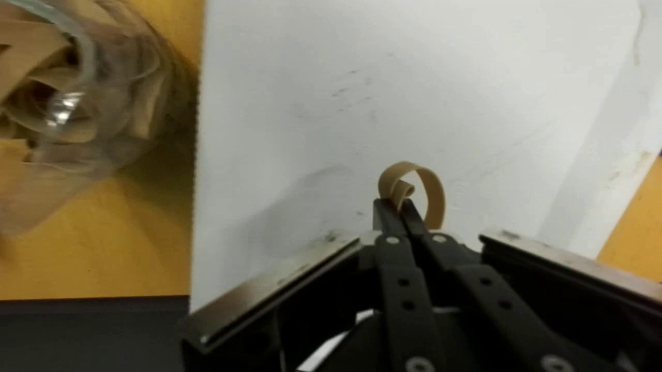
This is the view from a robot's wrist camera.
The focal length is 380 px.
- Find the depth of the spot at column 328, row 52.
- 0.214 m
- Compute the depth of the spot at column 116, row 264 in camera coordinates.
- 0.477 m
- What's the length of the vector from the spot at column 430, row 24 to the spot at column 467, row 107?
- 0.052 m
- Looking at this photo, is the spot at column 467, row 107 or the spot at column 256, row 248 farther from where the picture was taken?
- the spot at column 256, row 248
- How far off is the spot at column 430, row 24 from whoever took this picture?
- 0.206 m
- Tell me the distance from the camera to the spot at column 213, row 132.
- 0.234 m
